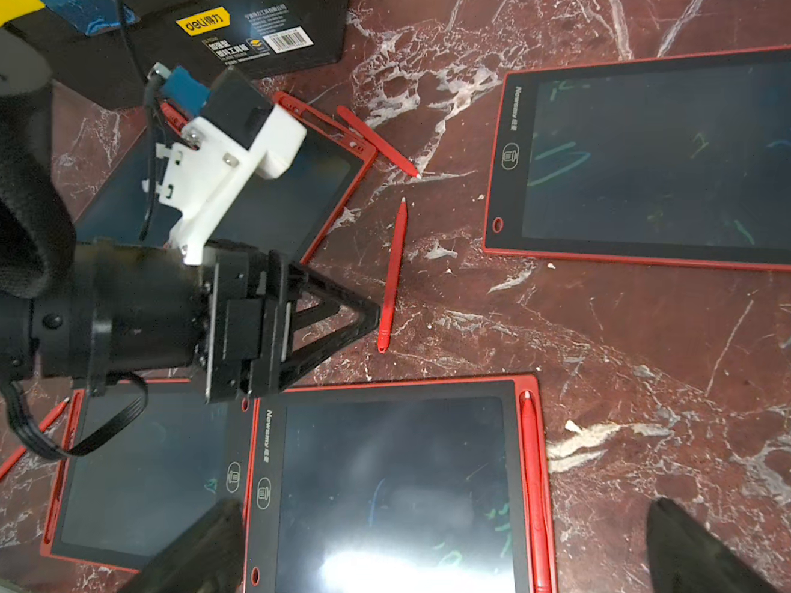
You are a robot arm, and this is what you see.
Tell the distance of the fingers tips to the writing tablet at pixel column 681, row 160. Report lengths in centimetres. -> 27.2
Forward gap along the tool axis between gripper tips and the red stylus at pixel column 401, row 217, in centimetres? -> 25.8
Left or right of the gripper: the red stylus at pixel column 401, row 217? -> left
